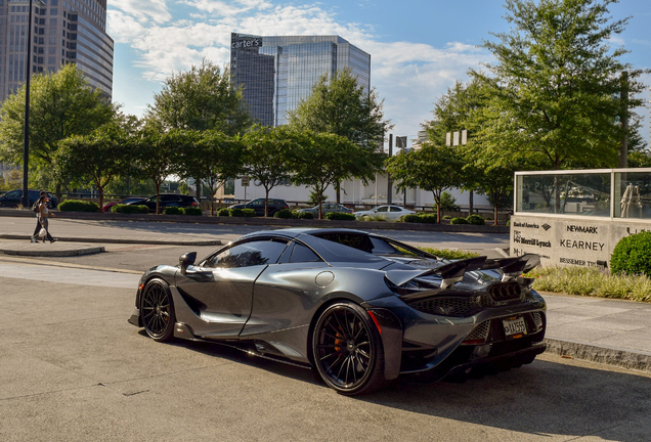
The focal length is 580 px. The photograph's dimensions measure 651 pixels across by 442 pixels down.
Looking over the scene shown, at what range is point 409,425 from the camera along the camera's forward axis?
13.3 feet

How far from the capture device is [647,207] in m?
11.8

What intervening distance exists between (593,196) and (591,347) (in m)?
8.10

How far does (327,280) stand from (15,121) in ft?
152

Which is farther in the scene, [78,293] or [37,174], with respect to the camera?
[37,174]

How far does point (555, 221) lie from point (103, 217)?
28.3m

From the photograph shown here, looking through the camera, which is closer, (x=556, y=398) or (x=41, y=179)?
(x=556, y=398)

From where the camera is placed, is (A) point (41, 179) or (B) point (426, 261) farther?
(A) point (41, 179)

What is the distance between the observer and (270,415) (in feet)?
13.7

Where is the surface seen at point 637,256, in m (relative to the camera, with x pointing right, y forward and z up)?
(5.46, 10.21, -0.62)

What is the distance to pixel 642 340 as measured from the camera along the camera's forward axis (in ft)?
20.5

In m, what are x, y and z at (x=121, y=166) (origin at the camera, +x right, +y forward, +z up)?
(-12.90, 36.81, 3.46)

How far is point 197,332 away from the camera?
5.89 meters

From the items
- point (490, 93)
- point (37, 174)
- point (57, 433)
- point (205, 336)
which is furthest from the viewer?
point (37, 174)

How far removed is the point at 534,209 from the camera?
14914 millimetres

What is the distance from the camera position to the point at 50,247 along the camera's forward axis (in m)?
17.6

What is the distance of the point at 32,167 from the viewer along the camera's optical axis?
48.7m

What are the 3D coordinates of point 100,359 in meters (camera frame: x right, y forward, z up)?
(-2.17, 5.63, -1.34)

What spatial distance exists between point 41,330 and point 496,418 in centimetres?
532

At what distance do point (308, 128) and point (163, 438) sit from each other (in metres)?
44.7

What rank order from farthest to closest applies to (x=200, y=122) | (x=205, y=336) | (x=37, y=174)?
(x=37, y=174)
(x=200, y=122)
(x=205, y=336)

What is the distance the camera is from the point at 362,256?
512 centimetres

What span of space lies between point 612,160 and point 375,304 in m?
25.2
